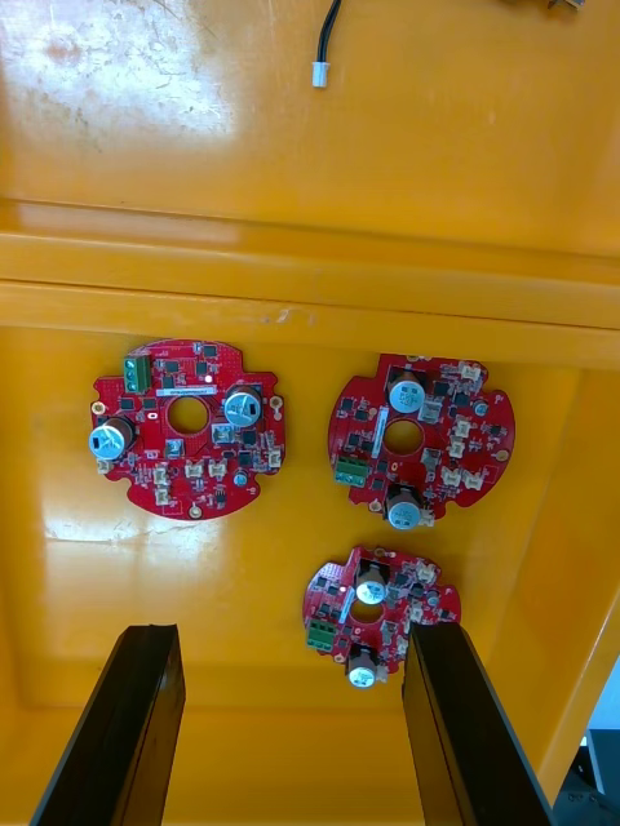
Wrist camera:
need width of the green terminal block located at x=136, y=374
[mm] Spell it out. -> Eleven millimetres
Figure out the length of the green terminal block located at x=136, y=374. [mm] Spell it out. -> Seventeen millimetres
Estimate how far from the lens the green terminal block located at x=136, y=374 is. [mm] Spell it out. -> Two hundred twenty-nine millimetres
